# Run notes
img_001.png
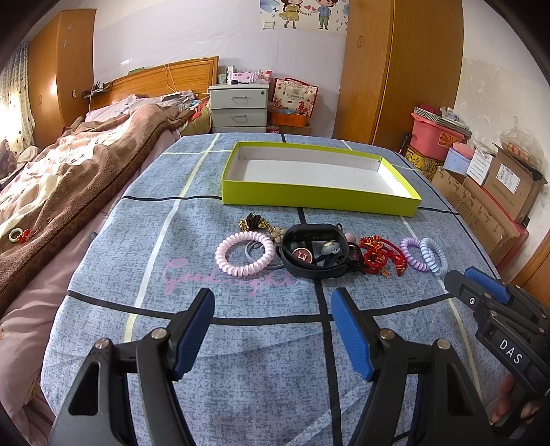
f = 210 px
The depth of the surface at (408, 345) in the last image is 63 millimeters.
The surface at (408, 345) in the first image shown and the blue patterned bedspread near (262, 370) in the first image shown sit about 96 millimeters from each other.
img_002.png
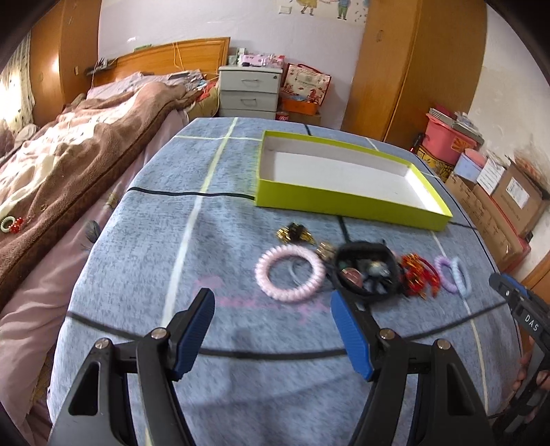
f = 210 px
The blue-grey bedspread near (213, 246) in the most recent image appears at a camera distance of 180 millimeters.
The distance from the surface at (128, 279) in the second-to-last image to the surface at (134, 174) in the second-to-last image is 533 millimeters.
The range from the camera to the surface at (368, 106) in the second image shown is 1096 millimeters.
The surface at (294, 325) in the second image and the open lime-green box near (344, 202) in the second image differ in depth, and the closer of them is the surface at (294, 325) in the second image.
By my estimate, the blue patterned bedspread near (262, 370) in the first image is 121 millimeters from the camera.
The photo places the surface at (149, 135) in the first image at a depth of 618 millimeters.
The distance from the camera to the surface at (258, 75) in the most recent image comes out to 1011 millimeters.
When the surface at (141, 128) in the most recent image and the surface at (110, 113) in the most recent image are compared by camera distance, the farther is the surface at (110, 113) in the most recent image.
